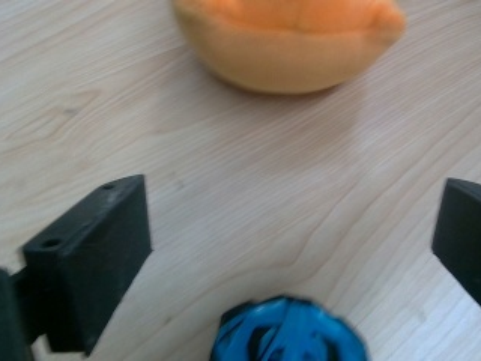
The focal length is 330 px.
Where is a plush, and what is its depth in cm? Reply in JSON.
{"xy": [284, 47], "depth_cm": 14.7}
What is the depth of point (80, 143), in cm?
19.5
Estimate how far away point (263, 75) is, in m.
0.163
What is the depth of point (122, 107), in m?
0.205
